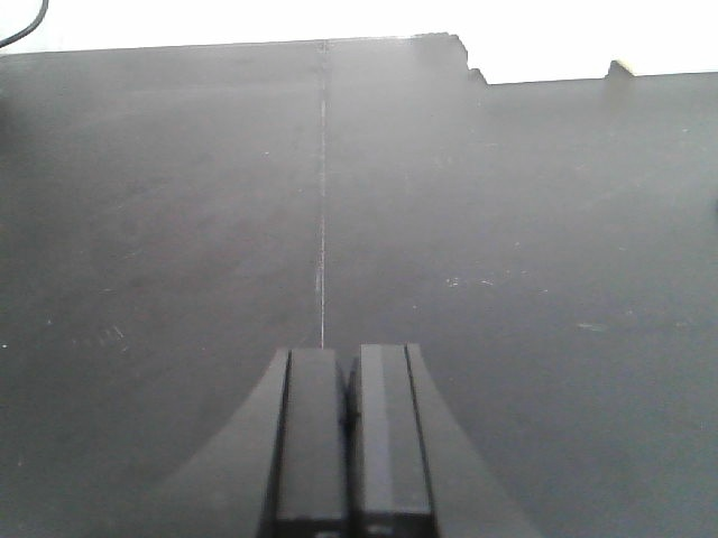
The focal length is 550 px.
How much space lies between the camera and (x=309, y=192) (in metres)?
0.441

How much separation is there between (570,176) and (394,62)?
12.50 inches

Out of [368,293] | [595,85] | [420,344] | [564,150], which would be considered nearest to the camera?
[420,344]

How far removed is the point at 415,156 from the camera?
18.91 inches

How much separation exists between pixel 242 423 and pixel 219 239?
317 mm

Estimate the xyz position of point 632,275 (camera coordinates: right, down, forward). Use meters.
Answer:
(0.174, 0.019, 0.340)

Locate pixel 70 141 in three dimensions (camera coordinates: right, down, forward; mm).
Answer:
(-270, -100, 540)

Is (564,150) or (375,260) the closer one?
(375,260)

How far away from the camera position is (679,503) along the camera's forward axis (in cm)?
22.8

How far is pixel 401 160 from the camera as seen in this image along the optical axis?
474 mm

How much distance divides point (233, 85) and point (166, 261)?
329 millimetres

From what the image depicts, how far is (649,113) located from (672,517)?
404mm

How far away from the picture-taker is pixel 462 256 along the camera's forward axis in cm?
36.6

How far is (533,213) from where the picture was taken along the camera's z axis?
400 mm

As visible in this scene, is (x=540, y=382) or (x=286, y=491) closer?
(x=286, y=491)

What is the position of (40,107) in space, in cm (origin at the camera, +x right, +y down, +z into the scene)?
(-34.1, -15.3, 61.8)

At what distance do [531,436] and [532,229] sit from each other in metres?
0.168

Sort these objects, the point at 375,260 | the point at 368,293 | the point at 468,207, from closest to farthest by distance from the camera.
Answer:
the point at 368,293 → the point at 375,260 → the point at 468,207

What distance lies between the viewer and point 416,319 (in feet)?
1.051

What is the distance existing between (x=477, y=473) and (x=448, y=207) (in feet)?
1.125

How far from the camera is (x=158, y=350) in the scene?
311 millimetres

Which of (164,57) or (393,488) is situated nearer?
(393,488)

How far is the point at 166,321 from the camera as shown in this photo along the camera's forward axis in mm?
330
